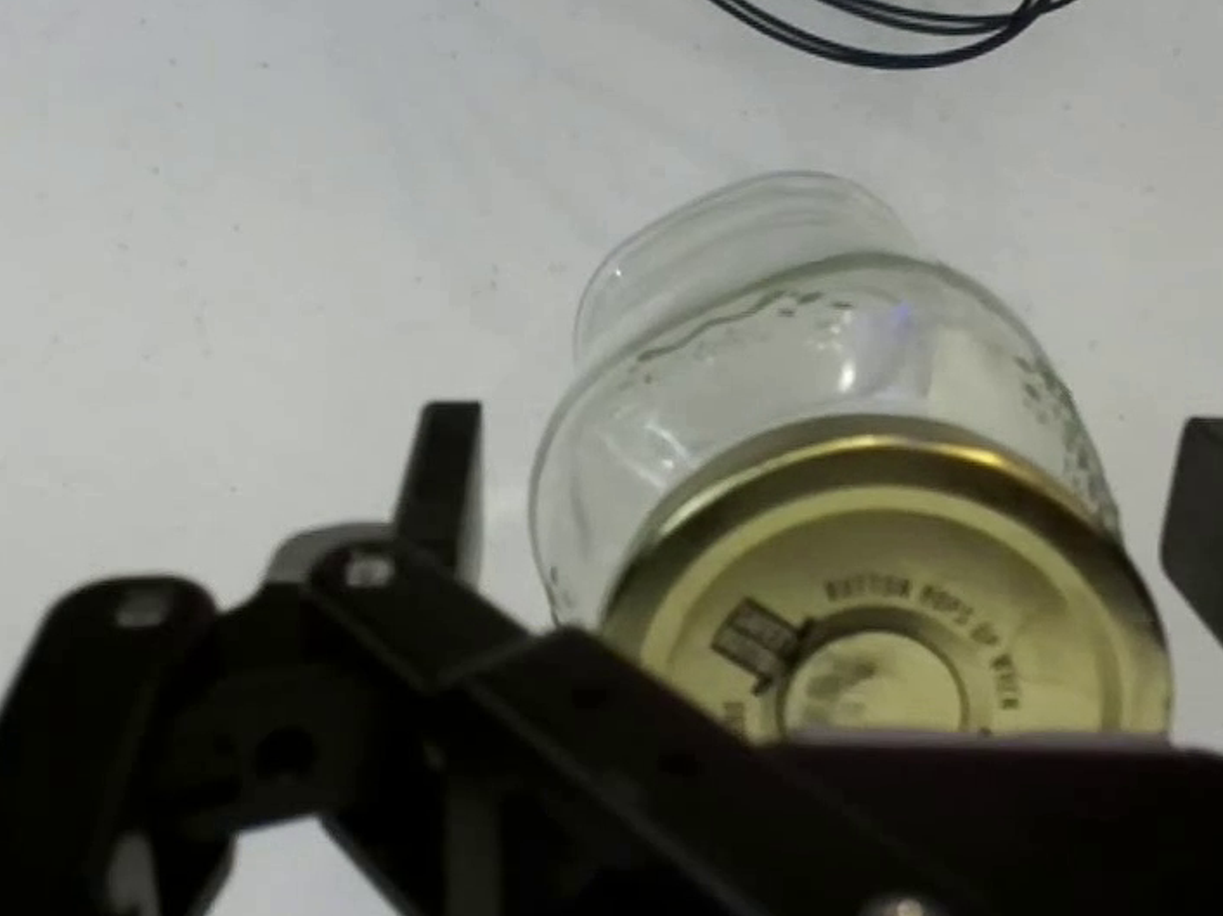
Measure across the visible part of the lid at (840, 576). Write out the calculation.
Physical size ≈ 5.8 cm
Edge pixels: (620, 580), (1134, 571)
Apparent size = √((1134 − 620)² + (580 − 571)²) = 514 px
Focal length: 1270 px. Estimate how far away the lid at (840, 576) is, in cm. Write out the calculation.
Distance = focal length × physical size ÷ apparent size = 1270 × 5.8 ÷ 514 = 14.3 cm
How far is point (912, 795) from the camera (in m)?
0.09
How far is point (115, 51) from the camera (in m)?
0.31
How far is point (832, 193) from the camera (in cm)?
30.7
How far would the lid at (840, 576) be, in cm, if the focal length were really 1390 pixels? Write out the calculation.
Distance = focal length × physical size ÷ apparent size = 1390 × 5.8 ÷ 514 = 15.7 cm
